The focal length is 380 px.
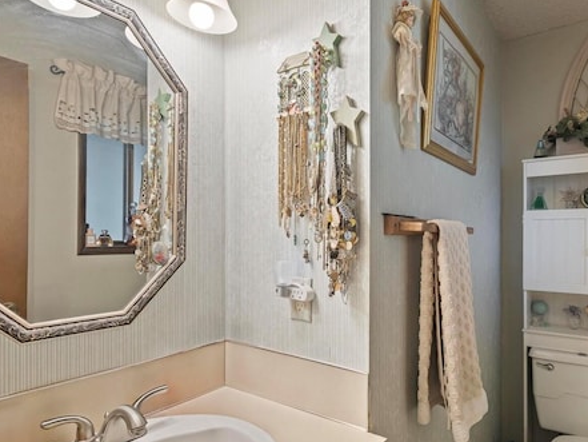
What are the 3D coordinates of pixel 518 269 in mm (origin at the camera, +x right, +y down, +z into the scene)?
(1245, 267, 1971)

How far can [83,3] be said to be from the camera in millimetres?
979

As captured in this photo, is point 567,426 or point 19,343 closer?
point 19,343

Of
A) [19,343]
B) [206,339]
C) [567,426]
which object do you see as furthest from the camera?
[567,426]

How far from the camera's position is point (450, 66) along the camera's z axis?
1338 mm

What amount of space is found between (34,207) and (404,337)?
96 centimetres

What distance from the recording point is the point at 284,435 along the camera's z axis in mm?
922

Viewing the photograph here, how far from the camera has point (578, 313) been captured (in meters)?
1.77

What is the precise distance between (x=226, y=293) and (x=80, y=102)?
0.66m

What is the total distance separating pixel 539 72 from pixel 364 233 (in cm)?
177

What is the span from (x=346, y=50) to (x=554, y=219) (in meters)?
1.37

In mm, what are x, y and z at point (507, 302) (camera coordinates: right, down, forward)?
(1200, 457, 1994)

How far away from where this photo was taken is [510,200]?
79.4 inches

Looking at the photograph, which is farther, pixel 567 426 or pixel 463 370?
pixel 567 426

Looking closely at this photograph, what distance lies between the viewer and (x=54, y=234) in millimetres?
917

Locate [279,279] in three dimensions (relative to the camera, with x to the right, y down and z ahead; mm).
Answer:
(-37, 174, 1117)

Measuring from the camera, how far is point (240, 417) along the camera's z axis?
1030 mm

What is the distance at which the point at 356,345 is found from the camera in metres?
0.93

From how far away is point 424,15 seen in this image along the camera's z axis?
3.97 feet

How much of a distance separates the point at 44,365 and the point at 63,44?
715mm

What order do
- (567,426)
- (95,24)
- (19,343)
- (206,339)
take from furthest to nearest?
(567,426) → (206,339) → (95,24) → (19,343)

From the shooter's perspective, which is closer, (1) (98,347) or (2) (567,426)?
(1) (98,347)

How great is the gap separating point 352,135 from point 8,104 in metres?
0.73
